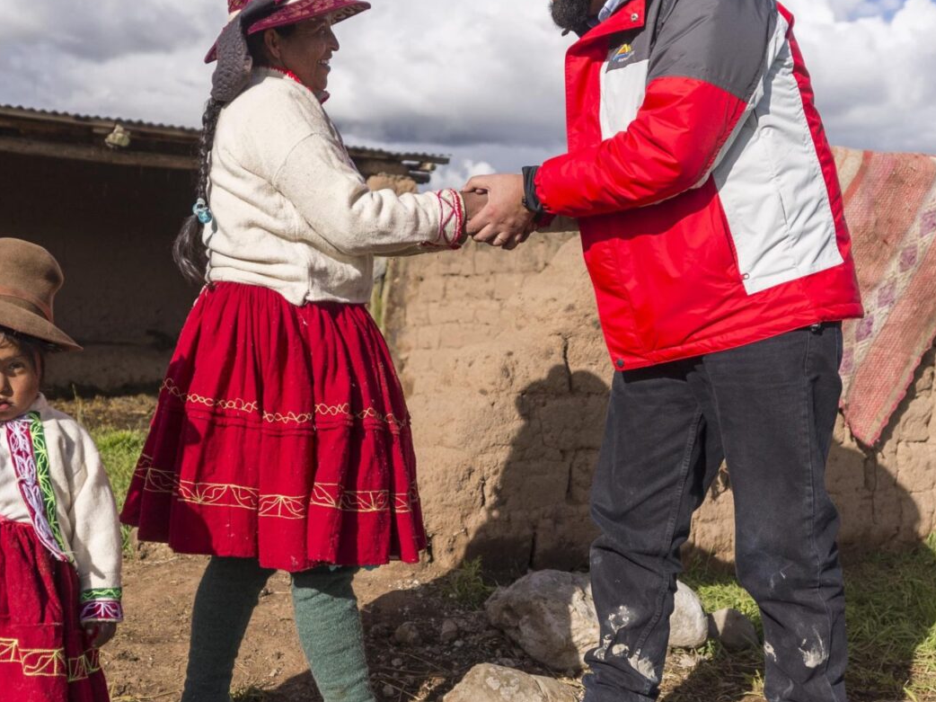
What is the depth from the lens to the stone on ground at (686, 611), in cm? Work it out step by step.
Opposite edges: (683, 581), (679, 648)
True size across the line of sight: about 21.4 cm
Size in the image = sqrt((683 - 679)^2 + (648 - 581)^2) = 67 px
Focal length: about 1150 px
Distance = focal length * true size / size in the image = 1150 * 21.4 / 67 = 367.3 cm
